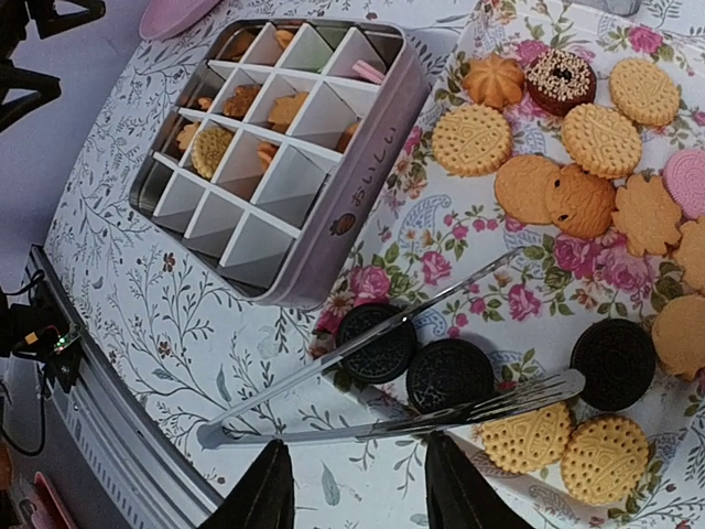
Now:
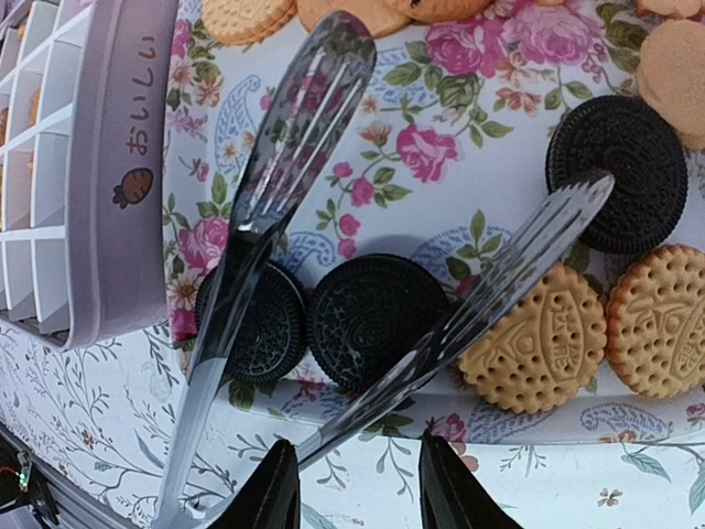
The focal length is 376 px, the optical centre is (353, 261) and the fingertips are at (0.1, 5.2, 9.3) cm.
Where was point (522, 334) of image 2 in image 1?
[521, 424]
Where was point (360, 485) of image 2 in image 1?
[376, 472]
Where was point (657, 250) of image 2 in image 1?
[615, 415]
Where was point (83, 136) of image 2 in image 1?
[337, 182]
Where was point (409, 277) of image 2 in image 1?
[481, 364]
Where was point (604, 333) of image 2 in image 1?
[563, 445]
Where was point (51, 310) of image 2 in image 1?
[235, 262]
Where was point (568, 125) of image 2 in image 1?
[597, 329]
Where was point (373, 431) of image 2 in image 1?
[415, 438]
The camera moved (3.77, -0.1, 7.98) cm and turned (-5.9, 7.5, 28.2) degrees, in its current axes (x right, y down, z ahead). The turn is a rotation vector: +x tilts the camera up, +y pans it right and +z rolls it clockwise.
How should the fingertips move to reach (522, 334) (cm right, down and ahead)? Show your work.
Same point in image 1: (521, 424)
Lens distortion: too large to triangulate
Depth by eye ≈ 9.9 cm
Right of the camera ≈ 4.8 cm
Down from the camera ≈ 2.1 cm
Offset = (right, down, depth) - fingertips = (4.8, 2.1, 9.9) - (0.1, 5.2, 9.3) = (4.7, -3.1, 0.6) cm
Between the fingers? no
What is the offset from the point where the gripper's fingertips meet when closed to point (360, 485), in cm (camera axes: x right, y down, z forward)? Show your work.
Same point in image 1: (376, 472)
Lens distortion: large, but it mostly cancels out here
With the camera's turn undone = (376, 472) rotated by (5.9, -7.5, -28.2) degrees = (411, 401)
Disparity in y = 401 - 485 = -84 px
Pixels from centre = 401 - 261 = 140 px
Depth = (focal length * move down - pixels from centre * move ahead) / disparity = (376 * (-0.1) - 140 * 7.98) / (-84) = (-37.6 - 1117.2) / (-84) = -1154.8 / (-84) = 13.7 cm
Right of the camera ≈ 0.3 cm
Down from the camera ≈ 9.2 cm
Offset = (right, down, depth) - fingertips = (0.3, 9.2, 13.7) - (0.1, 5.2, 9.3) = (0.2, 4.0, 4.4) cm
Between the fingers? no
